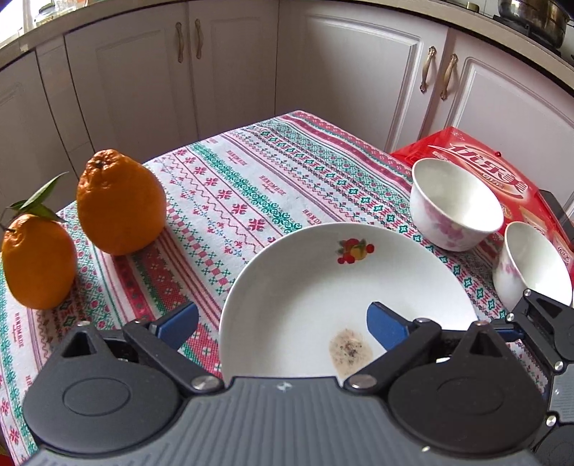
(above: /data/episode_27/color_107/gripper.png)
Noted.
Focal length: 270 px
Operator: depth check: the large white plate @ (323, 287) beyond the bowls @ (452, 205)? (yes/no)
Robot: No
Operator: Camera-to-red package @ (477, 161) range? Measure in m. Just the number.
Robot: 0.403
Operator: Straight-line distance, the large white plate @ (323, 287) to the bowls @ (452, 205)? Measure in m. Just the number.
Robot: 0.192
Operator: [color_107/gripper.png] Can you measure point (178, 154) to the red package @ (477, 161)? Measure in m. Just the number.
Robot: 0.524
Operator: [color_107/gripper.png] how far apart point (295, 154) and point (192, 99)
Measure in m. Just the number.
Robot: 0.678
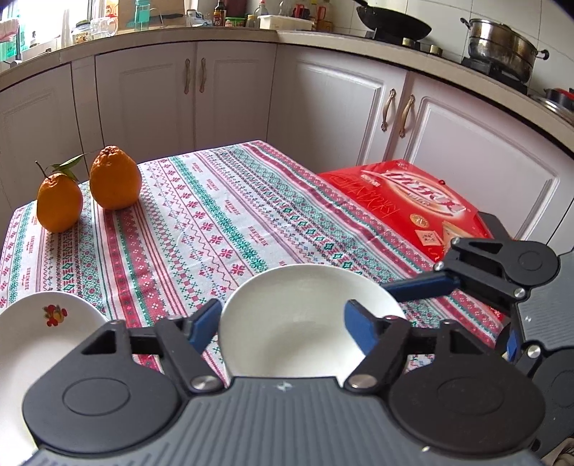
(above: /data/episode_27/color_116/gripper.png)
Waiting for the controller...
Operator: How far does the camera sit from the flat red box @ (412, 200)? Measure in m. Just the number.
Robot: 0.491
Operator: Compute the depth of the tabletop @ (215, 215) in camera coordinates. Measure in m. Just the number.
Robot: 0.360
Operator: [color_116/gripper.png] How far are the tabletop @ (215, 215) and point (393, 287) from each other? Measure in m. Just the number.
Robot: 0.264
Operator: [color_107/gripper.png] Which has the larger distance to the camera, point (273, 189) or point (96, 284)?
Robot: point (273, 189)
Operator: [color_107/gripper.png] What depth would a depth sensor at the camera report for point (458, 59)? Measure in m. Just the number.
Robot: 0.462
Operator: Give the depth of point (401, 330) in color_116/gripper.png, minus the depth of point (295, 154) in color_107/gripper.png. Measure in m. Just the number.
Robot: -0.246
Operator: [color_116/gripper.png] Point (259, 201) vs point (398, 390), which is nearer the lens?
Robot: point (398, 390)
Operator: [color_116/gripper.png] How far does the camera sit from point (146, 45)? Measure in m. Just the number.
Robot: 0.646
